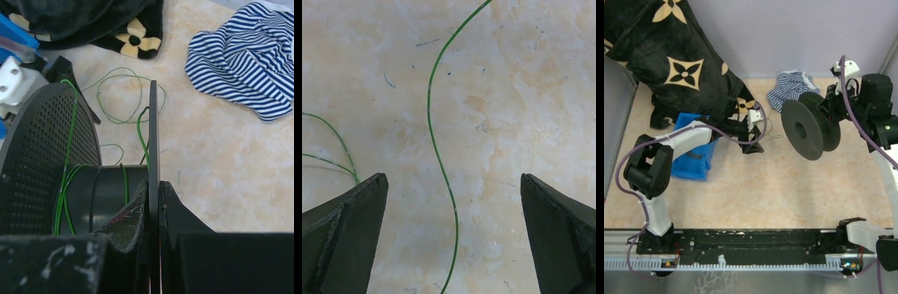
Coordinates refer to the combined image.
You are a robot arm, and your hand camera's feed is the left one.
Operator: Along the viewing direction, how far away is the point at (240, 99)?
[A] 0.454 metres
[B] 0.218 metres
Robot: A
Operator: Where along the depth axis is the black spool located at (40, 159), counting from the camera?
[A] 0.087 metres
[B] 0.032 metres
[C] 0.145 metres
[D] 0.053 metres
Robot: C
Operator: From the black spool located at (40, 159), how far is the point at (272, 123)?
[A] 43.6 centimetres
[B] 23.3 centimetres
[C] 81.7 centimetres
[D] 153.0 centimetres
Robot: A
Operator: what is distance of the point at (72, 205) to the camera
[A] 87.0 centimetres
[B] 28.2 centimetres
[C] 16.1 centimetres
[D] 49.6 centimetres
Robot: C
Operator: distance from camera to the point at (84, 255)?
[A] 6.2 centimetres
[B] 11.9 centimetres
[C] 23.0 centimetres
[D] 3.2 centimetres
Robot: D
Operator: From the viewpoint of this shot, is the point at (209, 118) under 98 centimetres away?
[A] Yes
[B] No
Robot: A
